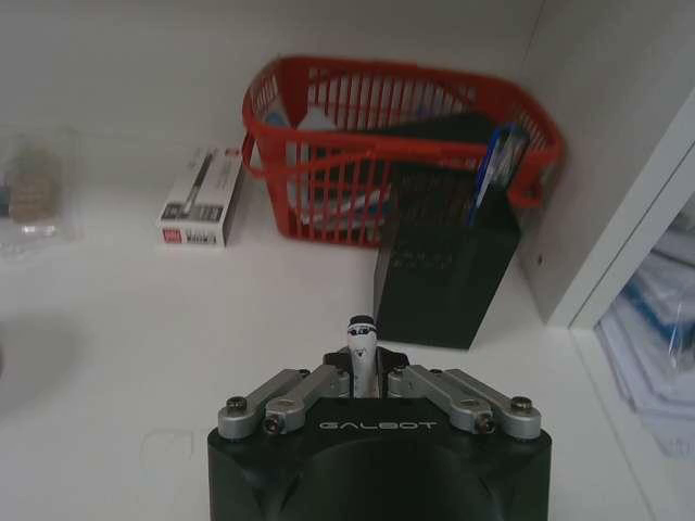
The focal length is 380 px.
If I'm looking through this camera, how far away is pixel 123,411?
232 mm
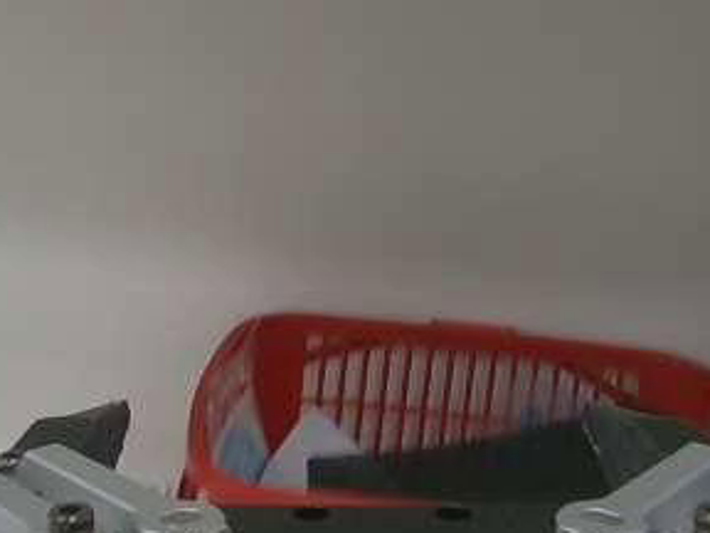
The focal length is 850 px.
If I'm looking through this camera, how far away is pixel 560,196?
381 mm
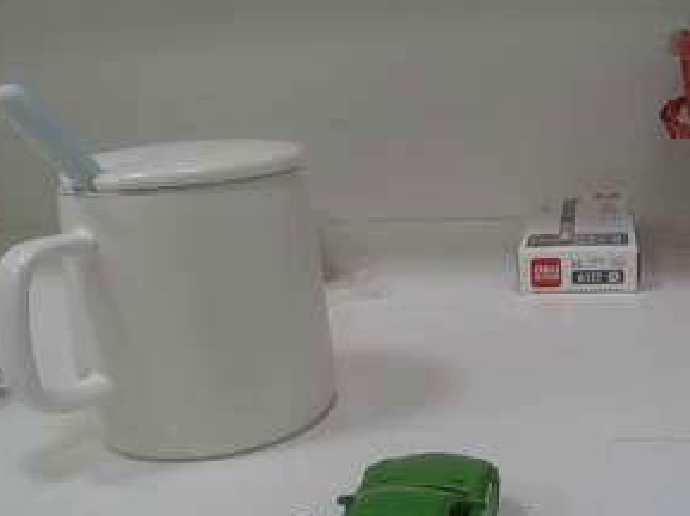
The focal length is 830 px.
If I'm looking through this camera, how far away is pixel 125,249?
257 mm
